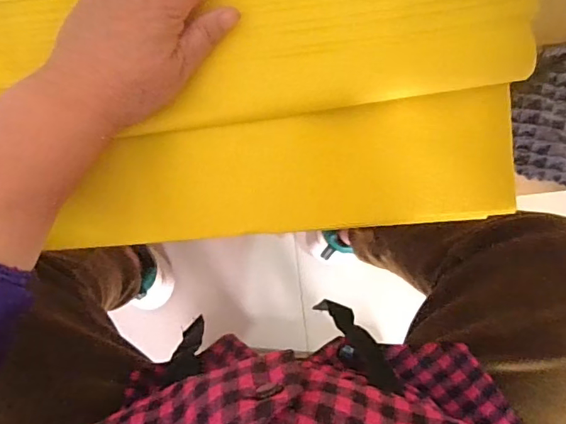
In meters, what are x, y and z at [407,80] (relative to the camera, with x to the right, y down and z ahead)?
(0.083, -0.088, 0.315)

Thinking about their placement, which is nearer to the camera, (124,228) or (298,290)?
(124,228)

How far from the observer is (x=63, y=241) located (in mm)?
307

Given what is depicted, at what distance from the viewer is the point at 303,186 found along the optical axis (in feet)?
1.10

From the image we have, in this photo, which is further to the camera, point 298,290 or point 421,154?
point 298,290

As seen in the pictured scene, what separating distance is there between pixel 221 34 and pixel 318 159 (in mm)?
103

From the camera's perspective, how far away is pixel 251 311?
0.82 m

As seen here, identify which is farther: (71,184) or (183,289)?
(183,289)

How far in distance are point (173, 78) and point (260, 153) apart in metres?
0.07

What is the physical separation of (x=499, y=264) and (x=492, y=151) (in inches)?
6.38

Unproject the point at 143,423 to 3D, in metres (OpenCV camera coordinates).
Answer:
(-0.072, 0.109, 0.255)

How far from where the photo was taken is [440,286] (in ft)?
1.65

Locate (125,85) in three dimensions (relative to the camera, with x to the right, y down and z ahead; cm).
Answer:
(-9.0, -7.4, 27.5)

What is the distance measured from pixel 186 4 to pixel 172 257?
572mm

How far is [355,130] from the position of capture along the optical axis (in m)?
0.33

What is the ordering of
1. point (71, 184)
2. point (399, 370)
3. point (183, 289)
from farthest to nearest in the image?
point (183, 289) → point (399, 370) → point (71, 184)

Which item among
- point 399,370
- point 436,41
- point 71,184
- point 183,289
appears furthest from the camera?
point 183,289

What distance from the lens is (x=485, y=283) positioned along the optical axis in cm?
46.0

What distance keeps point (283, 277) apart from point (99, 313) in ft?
1.35

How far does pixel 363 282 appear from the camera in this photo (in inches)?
32.26

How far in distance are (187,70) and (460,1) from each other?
0.592ft

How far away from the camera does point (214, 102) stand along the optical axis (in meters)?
0.31

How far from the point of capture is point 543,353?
41.1 cm
